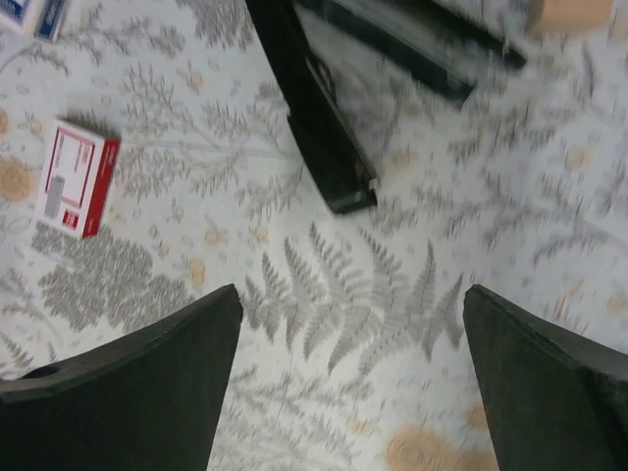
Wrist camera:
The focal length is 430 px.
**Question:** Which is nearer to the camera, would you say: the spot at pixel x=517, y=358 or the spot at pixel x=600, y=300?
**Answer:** spot at pixel x=517, y=358

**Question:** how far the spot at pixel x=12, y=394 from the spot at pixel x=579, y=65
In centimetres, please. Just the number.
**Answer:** 26.0

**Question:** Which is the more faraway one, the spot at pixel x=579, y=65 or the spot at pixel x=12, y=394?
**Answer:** spot at pixel x=579, y=65

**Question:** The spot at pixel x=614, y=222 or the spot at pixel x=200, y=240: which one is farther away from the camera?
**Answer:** spot at pixel x=200, y=240

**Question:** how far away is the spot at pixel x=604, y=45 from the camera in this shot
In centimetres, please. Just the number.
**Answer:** 20.7

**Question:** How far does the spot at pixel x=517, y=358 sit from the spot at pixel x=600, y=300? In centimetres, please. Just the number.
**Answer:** 18.5

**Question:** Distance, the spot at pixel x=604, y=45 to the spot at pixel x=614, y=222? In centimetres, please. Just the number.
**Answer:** 9.4

